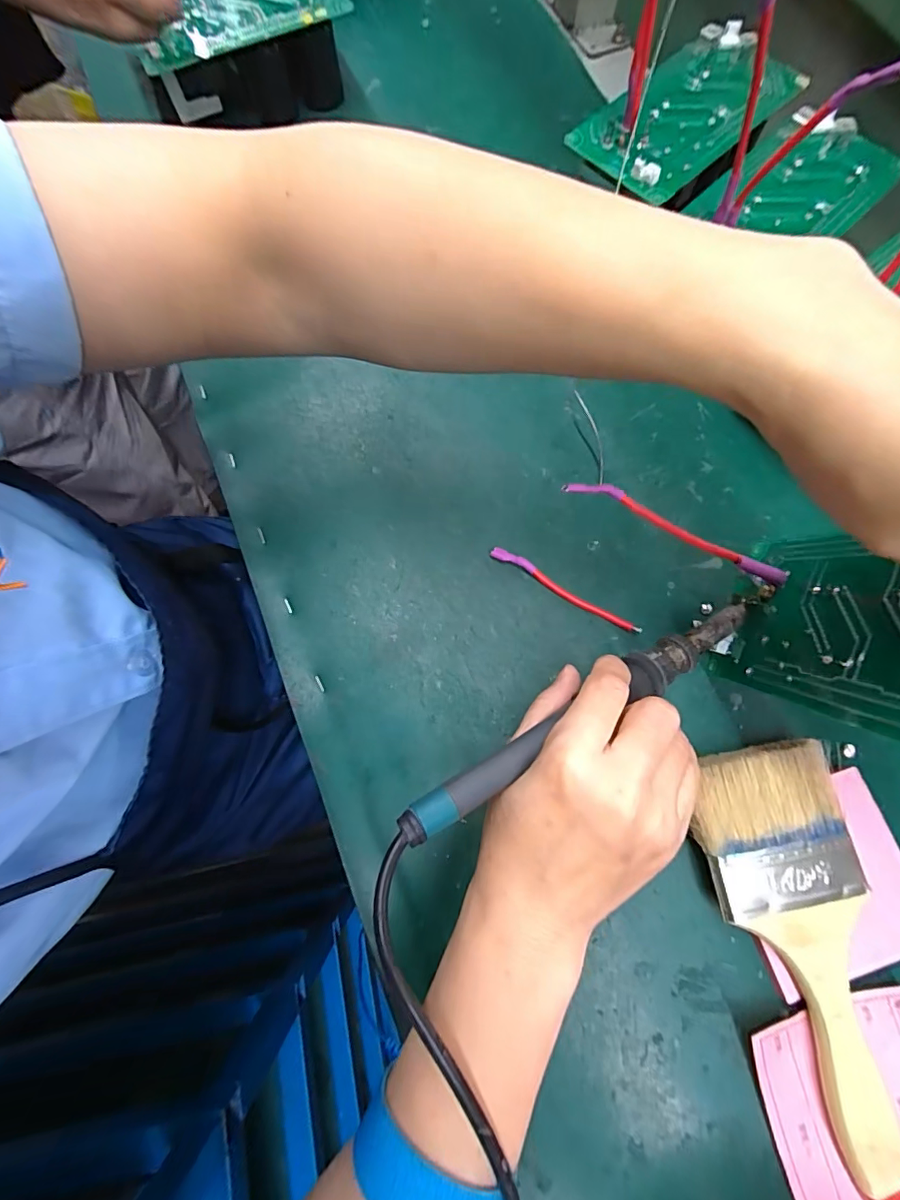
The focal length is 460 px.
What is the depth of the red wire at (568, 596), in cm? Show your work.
Edge pixels: (492, 549), (638, 633)
Actual size ≈ 10.2 cm
Apparent size = sqrt((638 - 492)^2 + (633 - 549)^2) = 168 px
Distance from the camera = focal length * actual size / apparent size = 460 * 10.2 / 168 = 27.9 cm
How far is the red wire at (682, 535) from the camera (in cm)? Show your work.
Edge pixels: (575, 483), (787, 581)
Actual size ≈ 11.4 cm
Apparent size = sqrt((787 - 575)^2 + (581 - 483)^2) = 234 px
Distance from the camera = focal length * actual size / apparent size = 460 * 11.4 / 234 = 22.4 cm
